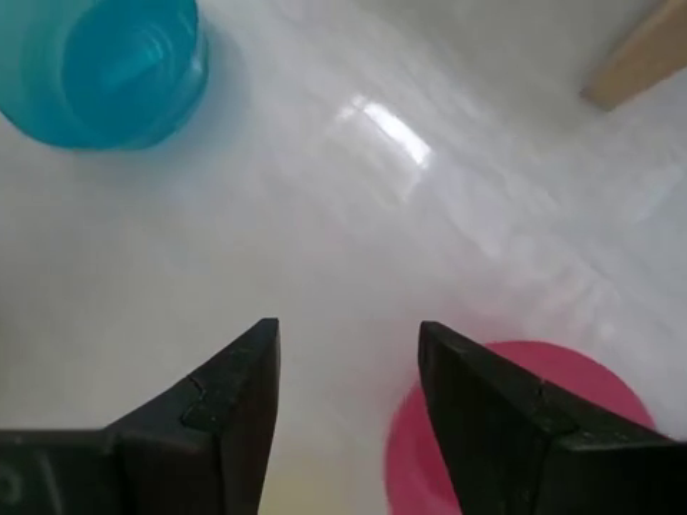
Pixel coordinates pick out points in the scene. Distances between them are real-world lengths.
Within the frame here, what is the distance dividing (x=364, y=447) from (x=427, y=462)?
0.04 m

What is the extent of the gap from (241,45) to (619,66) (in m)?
0.20

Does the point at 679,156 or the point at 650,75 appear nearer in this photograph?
the point at 650,75

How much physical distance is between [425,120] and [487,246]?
0.08m

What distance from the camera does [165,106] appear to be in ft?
0.76

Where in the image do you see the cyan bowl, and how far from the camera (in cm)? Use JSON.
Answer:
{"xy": [89, 65], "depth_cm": 25.4}

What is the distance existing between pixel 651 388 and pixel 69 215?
34.8 centimetres

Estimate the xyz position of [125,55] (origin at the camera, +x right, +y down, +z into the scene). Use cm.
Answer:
(-12.6, -11.7, 25.5)

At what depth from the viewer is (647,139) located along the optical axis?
0.852 feet

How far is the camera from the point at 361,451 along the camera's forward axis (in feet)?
0.86

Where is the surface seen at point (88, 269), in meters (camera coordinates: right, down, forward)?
(-0.156, 0.007, 0.268)

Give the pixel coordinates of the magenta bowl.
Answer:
(574, 375)

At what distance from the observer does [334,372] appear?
0.26m

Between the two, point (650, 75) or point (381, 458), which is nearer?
point (650, 75)

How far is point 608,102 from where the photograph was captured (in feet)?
0.83

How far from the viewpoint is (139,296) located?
26.7cm

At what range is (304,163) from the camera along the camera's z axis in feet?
0.87

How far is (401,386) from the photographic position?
0.26 meters
